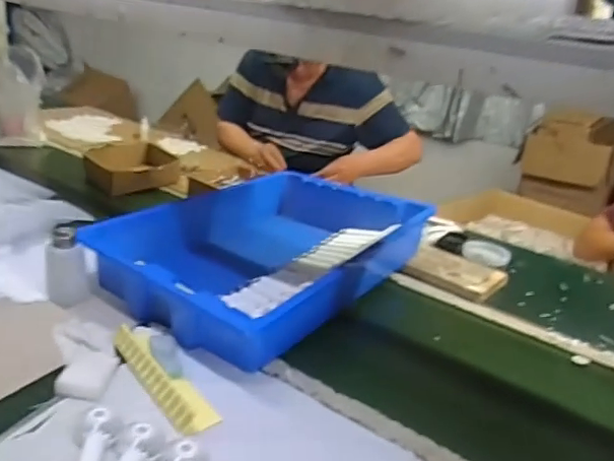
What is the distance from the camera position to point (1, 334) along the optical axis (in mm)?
898

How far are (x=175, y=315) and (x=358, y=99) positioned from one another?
1180 millimetres

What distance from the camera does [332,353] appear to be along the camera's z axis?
1035 millimetres

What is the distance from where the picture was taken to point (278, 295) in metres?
0.98

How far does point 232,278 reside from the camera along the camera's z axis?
3.490 ft

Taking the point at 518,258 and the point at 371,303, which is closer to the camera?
the point at 371,303

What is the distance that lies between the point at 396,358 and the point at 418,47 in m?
0.57

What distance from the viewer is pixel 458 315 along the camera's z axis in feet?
3.60

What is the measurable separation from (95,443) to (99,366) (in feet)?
0.54

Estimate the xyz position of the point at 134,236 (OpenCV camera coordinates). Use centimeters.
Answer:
(-32.4, 1.2, 102.5)

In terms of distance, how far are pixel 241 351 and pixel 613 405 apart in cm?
65.7

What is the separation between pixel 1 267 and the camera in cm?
97.0

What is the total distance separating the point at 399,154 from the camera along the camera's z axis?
187.7 centimetres

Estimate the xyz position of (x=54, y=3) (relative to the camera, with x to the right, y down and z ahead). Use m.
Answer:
(-0.486, -0.431, 1.062)

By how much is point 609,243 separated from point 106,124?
5.437ft

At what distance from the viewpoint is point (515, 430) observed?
0.90 meters

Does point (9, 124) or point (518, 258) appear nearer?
point (518, 258)

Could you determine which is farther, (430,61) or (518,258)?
(518,258)

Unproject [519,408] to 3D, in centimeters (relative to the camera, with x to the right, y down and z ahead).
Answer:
(32.4, 27.9, 89.7)

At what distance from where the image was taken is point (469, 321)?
1087mm

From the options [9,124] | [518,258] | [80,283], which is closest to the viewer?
[80,283]

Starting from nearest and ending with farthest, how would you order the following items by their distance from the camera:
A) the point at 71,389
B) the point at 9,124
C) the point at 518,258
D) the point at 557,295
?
the point at 71,389 → the point at 557,295 → the point at 518,258 → the point at 9,124

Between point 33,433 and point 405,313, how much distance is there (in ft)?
2.21
